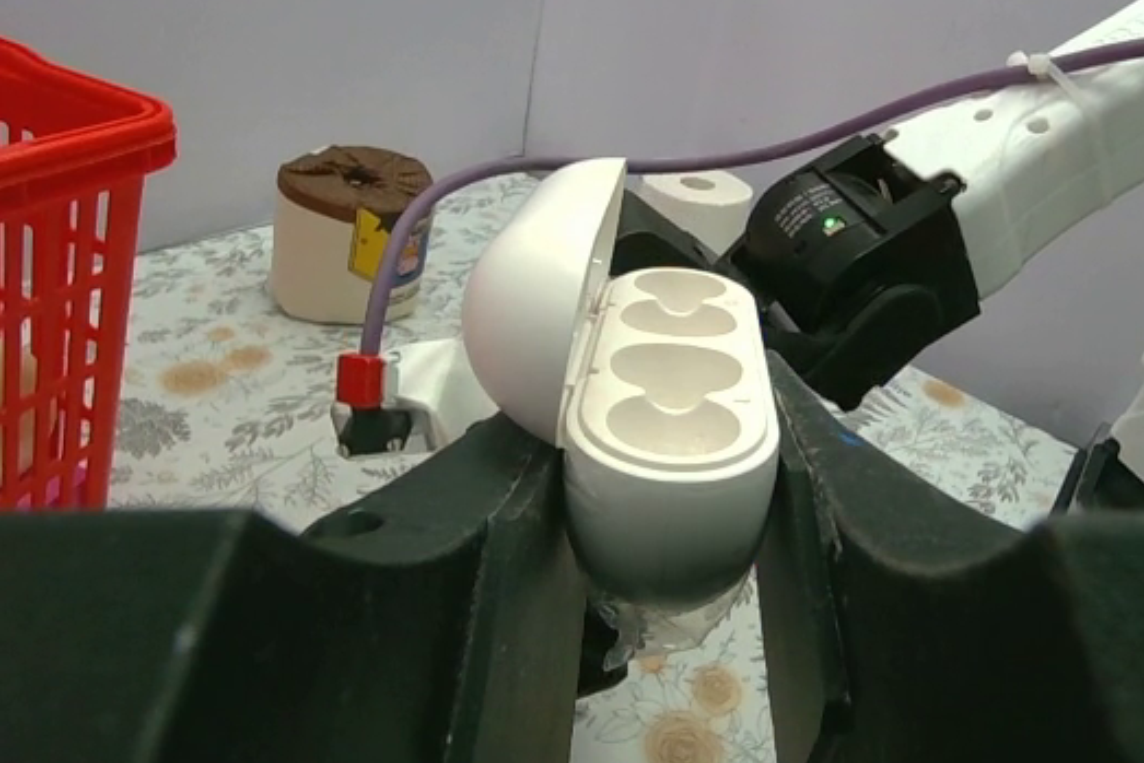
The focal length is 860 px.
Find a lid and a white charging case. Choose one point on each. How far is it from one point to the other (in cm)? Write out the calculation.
Lid: pixel (534, 287), depth ≈ 9.6 cm
White charging case: pixel (637, 372), depth ≈ 10.7 cm
Gap across the image ≈ 1.5 cm
Depth gap = 10.7 − 9.6 = 1.1 cm
Straight-line distance = √(gap across the image² + depth gap²) = √(1.5² + 1.1²) = 1.9 cm
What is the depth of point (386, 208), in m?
0.647
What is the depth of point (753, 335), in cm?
11.7
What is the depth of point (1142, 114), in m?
0.320
